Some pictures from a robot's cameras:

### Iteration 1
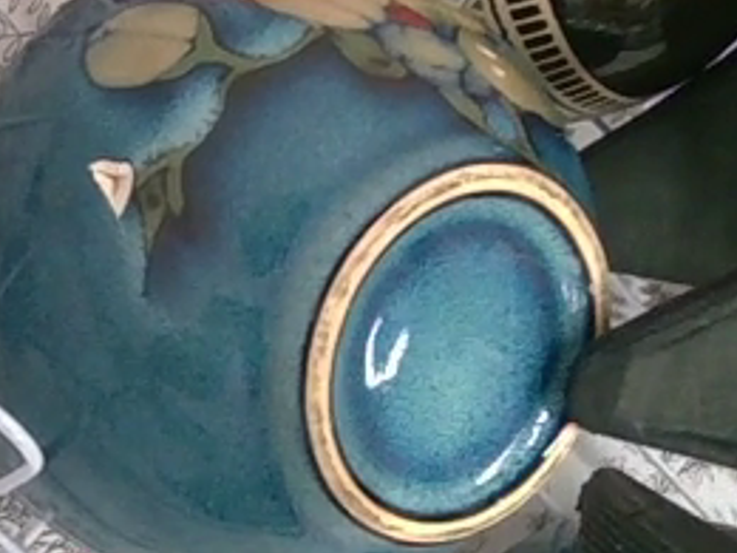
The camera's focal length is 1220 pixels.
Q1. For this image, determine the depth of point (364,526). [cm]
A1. about 18.0 cm


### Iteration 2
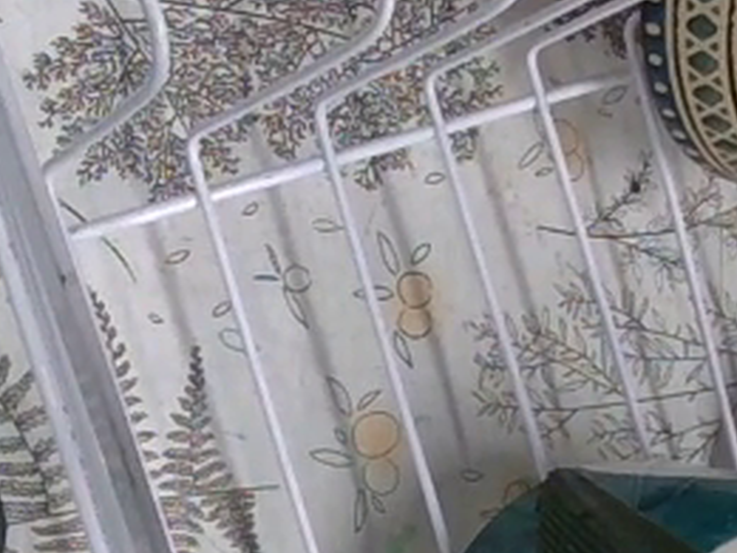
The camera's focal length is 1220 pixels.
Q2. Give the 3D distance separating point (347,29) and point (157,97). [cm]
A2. about 5.3 cm

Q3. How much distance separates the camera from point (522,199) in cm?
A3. about 31.8 cm


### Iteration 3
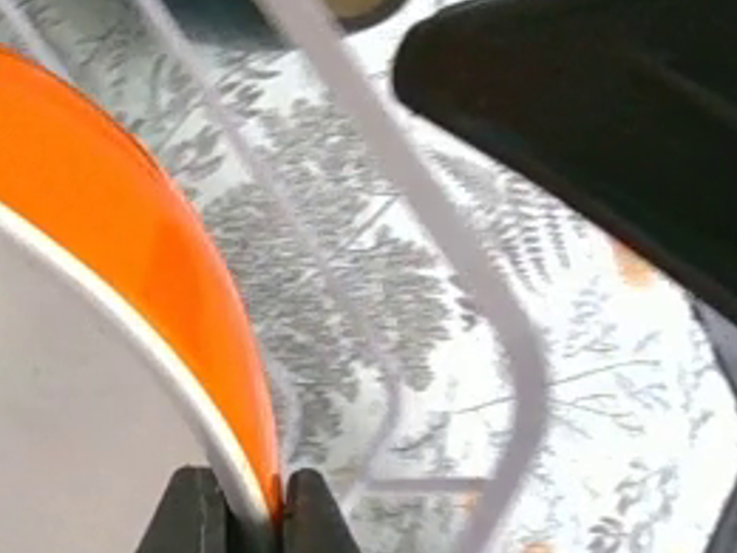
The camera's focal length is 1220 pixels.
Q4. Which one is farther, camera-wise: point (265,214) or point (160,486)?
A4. point (265,214)

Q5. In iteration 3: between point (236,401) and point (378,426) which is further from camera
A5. point (378,426)


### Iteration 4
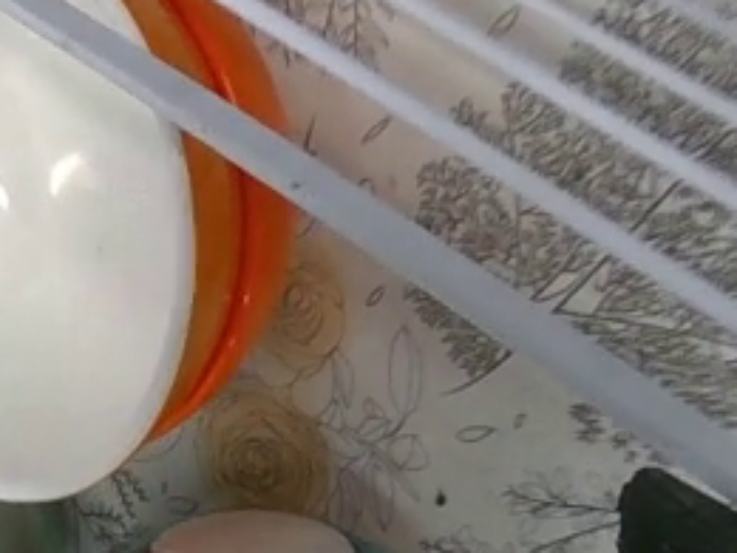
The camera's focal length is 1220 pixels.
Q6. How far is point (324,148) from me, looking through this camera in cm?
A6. about 27.3 cm

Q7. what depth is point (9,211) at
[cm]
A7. about 27.3 cm

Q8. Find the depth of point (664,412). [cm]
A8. about 23.3 cm

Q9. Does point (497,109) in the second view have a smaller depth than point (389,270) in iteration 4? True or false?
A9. false

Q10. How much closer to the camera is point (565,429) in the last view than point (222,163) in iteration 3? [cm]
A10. 11.7 cm

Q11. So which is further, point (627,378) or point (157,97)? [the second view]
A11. point (627,378)

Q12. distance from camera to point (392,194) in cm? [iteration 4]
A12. about 26.7 cm

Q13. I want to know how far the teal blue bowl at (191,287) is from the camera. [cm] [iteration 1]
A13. about 17.3 cm

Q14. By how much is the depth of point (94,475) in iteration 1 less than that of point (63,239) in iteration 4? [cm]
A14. 9.3 cm

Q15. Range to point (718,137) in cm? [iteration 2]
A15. about 28.1 cm

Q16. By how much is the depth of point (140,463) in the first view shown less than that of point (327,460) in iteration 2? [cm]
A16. 10.5 cm

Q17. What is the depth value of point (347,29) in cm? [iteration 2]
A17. about 29.9 cm

